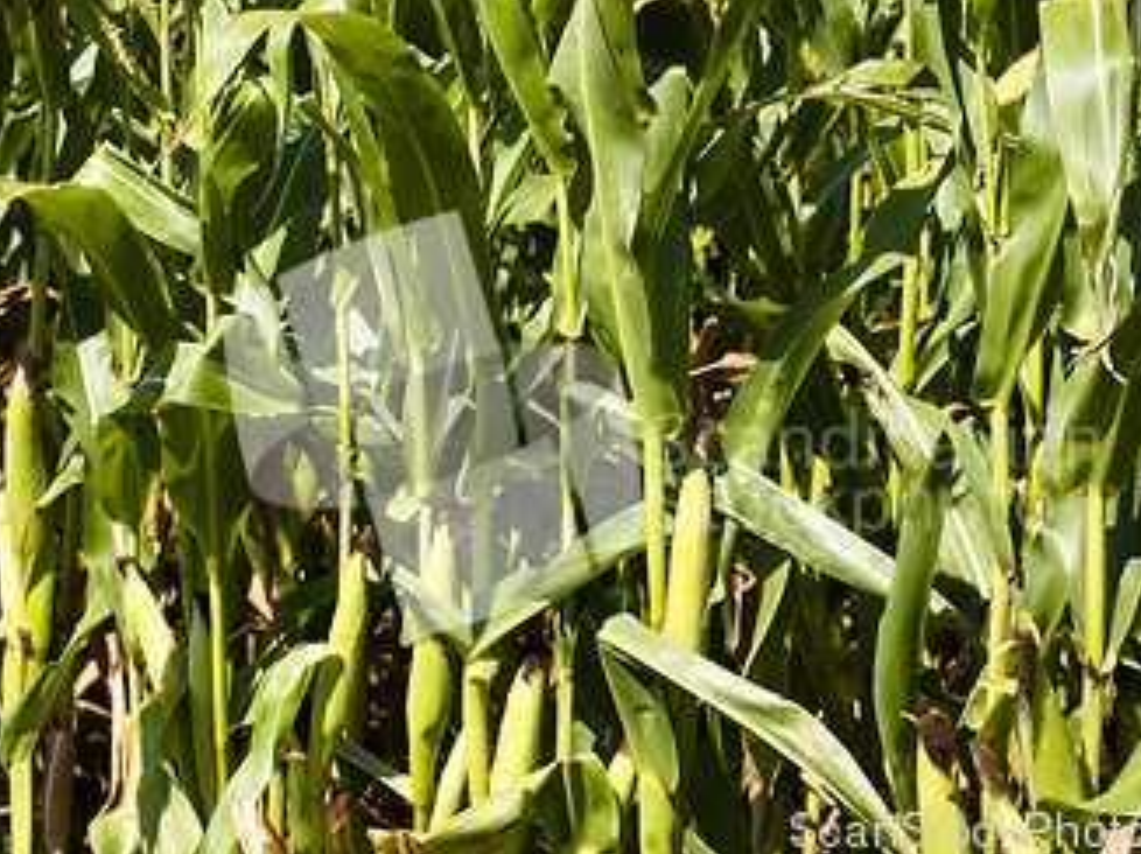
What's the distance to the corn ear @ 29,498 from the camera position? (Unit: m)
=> 1.72
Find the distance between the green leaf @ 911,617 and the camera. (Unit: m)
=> 1.30
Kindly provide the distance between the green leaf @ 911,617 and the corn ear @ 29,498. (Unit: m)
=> 1.01
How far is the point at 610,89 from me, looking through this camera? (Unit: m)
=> 1.31
